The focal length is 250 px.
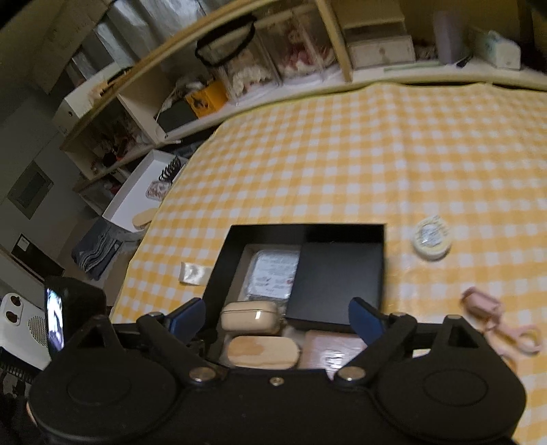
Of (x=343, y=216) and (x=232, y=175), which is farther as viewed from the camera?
(x=232, y=175)

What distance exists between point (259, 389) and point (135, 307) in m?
0.442

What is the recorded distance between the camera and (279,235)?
323 mm

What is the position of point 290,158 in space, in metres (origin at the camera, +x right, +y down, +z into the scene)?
(0.021, -0.146, 0.456)

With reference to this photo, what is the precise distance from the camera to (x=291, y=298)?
0.272 meters

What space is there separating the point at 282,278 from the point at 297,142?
0.916 ft

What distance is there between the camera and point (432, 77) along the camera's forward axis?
0.415 m

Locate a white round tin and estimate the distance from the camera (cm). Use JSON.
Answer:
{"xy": [431, 239], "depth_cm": 27.0}

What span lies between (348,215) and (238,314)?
0.647 ft

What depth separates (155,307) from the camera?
38.4 cm

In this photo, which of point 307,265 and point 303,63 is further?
point 303,63

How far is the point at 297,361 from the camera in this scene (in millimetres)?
249

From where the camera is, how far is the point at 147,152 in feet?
2.802

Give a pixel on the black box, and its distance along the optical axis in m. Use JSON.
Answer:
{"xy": [308, 229], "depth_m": 0.295}

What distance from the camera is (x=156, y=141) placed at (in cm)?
81.0

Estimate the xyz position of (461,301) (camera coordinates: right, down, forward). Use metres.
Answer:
(0.207, 0.073, 0.230)

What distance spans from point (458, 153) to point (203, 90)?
69.3 centimetres

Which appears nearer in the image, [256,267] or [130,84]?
[256,267]

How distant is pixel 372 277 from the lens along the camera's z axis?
250 millimetres
